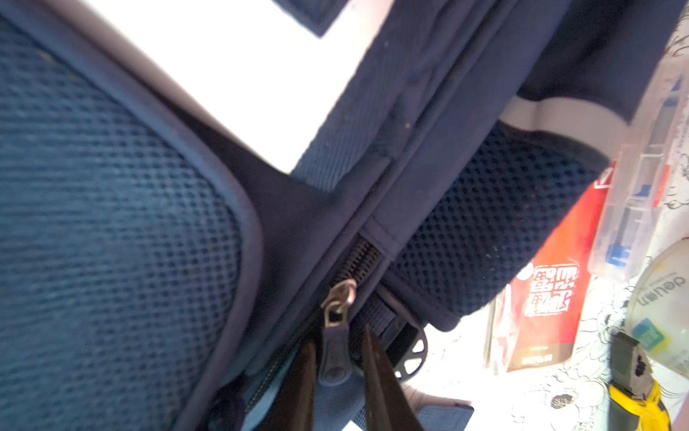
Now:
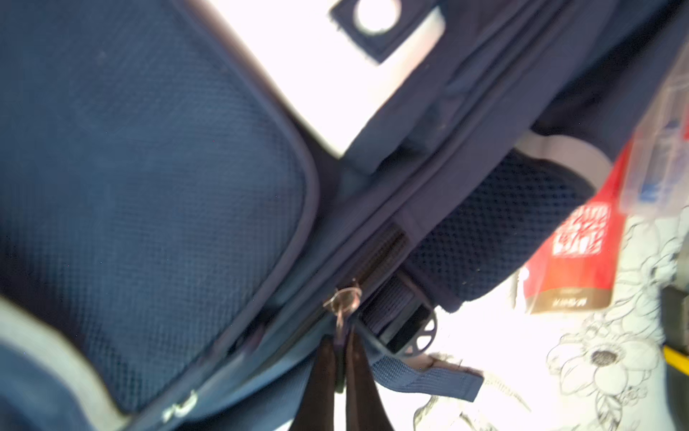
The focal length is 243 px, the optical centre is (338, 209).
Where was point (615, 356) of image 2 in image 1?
[570, 397]
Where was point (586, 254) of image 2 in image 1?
[555, 312]
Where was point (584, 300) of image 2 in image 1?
[550, 355]
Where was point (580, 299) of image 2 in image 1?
[547, 355]
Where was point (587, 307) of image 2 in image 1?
[553, 362]
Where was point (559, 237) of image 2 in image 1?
[532, 297]
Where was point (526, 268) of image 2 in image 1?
[502, 324]
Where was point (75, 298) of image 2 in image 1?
out of view
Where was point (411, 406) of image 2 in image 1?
out of view
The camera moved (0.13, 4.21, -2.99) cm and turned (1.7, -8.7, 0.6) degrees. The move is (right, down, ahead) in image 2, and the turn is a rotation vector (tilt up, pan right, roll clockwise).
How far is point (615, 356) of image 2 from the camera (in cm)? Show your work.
Same point in image 1: (570, 397)
Lens distortion: small, but non-square pixels can throw off triangulation
Estimated depth ≈ 20.3 cm
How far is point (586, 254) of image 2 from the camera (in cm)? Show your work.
Same point in image 1: (555, 312)
Lens distortion: small
With the camera's turn undone = (555, 312) rotated by (-1.7, 8.7, -0.6) degrees = (638, 337)
Disparity in y = 337 - 254 = 83 px
Pixels from centre = 337 - 209 = 128 px
Depth = (focal length × move down - pixels from centre × move ahead) / disparity = (243 × 4.21 - 128 × (-2.99)) / 83 = (1023.03 - (-382.72)) / 83 = 1405.75 / 83 = 16.9 cm
